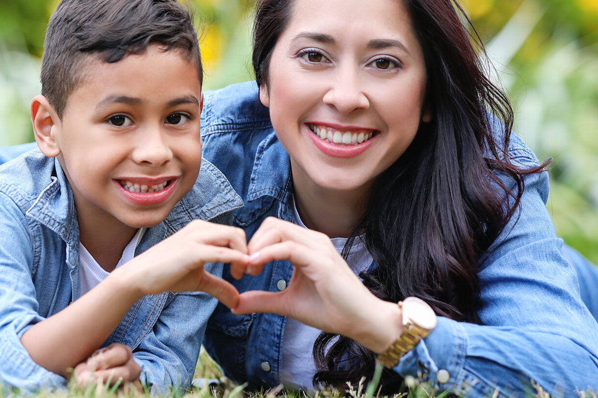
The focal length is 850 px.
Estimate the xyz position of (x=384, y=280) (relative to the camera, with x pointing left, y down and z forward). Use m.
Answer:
(-0.26, 0.25, 2.68)

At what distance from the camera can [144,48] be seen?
228 cm

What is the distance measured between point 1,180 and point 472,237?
141cm

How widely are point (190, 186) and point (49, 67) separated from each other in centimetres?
53

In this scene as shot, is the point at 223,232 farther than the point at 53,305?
No

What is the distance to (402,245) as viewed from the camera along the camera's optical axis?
2659mm

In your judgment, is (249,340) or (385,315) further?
(249,340)

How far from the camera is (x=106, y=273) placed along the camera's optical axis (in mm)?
2535

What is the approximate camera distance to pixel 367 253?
2857 millimetres

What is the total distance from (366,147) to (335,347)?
0.62m

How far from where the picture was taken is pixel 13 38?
671 centimetres

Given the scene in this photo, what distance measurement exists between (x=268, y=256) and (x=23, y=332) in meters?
0.65

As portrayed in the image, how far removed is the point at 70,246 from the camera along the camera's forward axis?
242 cm

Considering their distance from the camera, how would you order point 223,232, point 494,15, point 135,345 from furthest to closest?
point 494,15, point 135,345, point 223,232

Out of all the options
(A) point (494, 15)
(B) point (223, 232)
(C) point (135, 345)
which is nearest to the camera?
(B) point (223, 232)

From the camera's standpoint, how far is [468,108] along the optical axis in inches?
107

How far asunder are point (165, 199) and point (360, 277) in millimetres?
711

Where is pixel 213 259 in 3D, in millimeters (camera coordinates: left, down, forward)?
(204, 145, 2028)

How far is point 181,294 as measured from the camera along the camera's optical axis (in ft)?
8.34

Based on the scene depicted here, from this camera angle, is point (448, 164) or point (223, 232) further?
point (448, 164)

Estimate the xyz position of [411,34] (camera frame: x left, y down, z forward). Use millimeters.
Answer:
(-342, -500, 2584)

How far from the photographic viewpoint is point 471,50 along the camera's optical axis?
268cm

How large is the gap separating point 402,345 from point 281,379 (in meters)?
0.74
